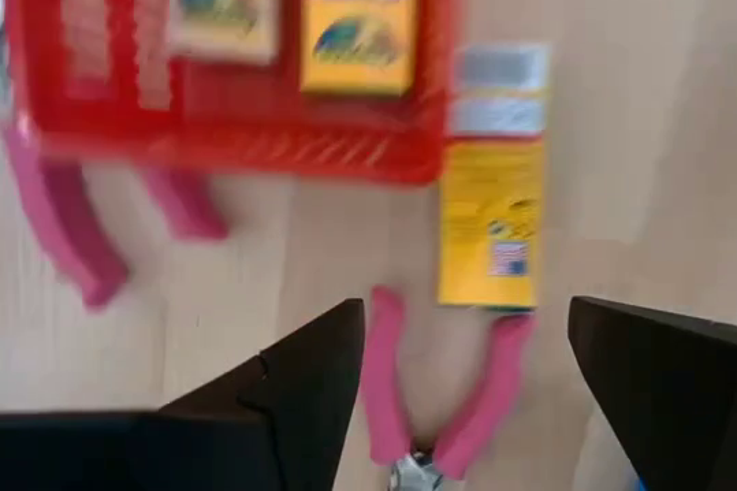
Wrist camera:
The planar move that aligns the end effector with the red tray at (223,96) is 8.4 cm to the left and 4.9 cm up.
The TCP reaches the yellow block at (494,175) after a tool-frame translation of 1.2 cm to the right, 2.2 cm up and 6.1 cm forward.
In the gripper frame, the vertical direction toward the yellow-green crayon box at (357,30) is up.
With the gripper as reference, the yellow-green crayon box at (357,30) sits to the left.
